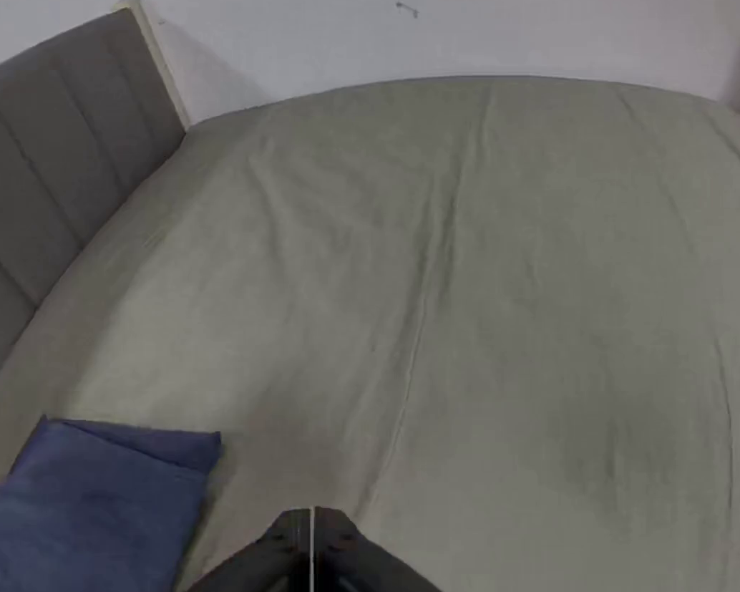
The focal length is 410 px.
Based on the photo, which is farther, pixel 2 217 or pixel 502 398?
pixel 2 217

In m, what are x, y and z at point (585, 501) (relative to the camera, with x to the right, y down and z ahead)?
(0.143, 0.125, 0.216)

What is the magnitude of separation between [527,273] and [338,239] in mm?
198

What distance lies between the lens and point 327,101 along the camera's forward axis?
0.81 m

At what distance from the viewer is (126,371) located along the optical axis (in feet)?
1.15

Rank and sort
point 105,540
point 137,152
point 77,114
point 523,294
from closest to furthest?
1. point 105,540
2. point 523,294
3. point 77,114
4. point 137,152

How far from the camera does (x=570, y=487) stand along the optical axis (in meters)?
0.23

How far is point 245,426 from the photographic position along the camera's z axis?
29.2 cm

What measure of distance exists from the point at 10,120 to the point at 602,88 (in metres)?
1.09

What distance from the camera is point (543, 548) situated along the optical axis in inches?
7.92

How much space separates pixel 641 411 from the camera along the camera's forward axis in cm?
25.1

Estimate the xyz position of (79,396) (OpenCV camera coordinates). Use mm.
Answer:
(-300, 98, 339)

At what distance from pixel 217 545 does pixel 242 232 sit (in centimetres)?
36.5

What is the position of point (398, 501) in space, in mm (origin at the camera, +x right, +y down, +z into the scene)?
(21, 130, 237)

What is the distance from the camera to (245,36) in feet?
2.60

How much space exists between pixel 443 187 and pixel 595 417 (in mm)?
322

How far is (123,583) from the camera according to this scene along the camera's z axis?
18.4 cm

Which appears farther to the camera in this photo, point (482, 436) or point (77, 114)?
point (77, 114)

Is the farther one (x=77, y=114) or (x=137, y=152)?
(x=137, y=152)

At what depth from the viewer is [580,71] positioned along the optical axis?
0.77m

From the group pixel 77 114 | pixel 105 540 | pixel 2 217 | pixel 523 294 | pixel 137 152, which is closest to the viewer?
pixel 105 540

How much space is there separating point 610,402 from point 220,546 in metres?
0.29

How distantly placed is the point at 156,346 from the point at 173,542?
21.0 centimetres
